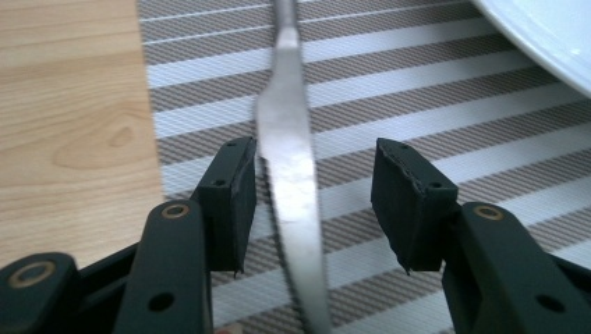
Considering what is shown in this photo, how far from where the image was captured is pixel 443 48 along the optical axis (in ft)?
0.479

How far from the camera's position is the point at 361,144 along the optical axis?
0.122m

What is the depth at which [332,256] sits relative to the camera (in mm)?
105

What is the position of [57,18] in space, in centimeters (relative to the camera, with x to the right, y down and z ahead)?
(-10.2, -6.4, 12.9)

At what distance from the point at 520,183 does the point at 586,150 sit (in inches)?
1.55

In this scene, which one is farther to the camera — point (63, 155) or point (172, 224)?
point (63, 155)

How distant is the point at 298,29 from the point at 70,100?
0.328 feet

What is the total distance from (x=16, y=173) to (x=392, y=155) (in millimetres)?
127

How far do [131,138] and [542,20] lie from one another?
0.202 meters

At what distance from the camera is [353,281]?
10.3 centimetres

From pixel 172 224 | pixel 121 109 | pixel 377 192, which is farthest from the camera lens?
pixel 121 109

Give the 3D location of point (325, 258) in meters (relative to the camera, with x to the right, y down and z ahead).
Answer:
(0.010, 0.032, 0.105)

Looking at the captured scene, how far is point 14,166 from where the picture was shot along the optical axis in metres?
0.106

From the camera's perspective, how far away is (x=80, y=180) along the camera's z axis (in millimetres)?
106

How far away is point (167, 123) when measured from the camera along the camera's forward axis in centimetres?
11.7

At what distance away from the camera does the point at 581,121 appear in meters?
0.139

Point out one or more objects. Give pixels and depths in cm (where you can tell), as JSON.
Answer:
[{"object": "plate", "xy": [551, 34]}, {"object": "butter knife", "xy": [289, 159], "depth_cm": 11.6}, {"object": "striped placemat", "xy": [420, 105], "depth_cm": 13.2}]

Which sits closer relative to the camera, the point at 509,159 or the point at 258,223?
the point at 258,223
